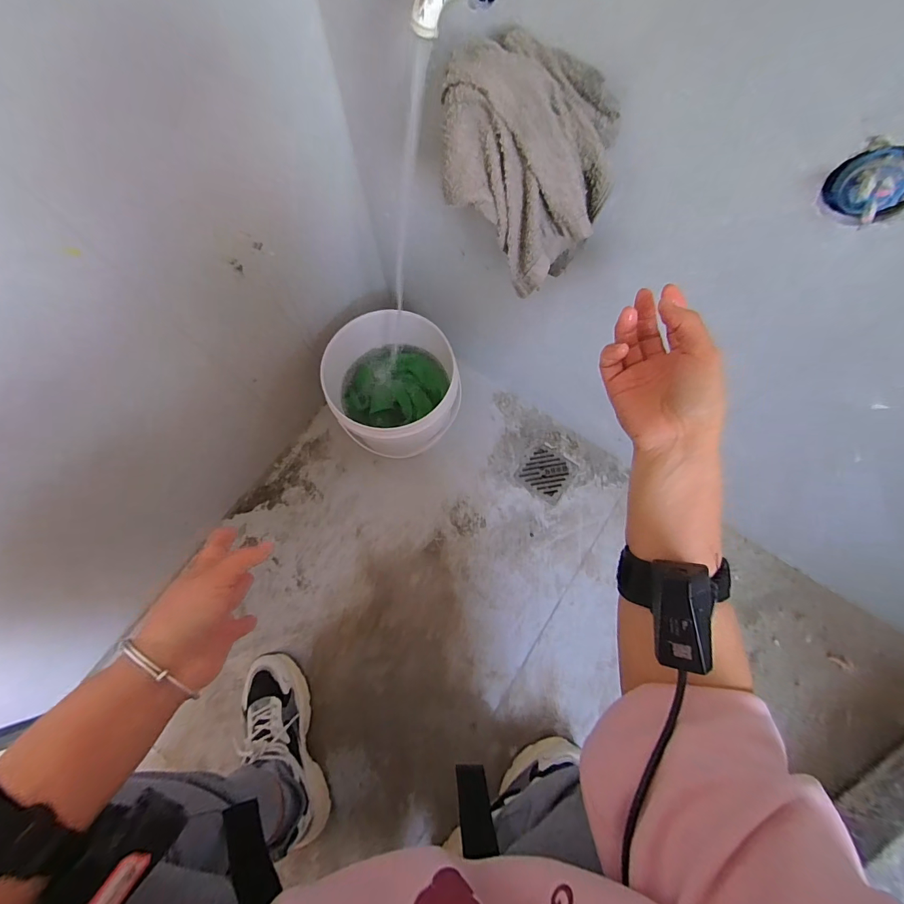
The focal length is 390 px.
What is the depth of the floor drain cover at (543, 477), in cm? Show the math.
Opposite edges: (526, 458), (567, 487)
True span ~ 9.7 cm
Apparent span = sqrt((567 - 526)**2 + (487 - 458)**2) = 50 px
Distance = focal length * true span / apparent span = 390 * 9.7 / 50 = 75.7 cm
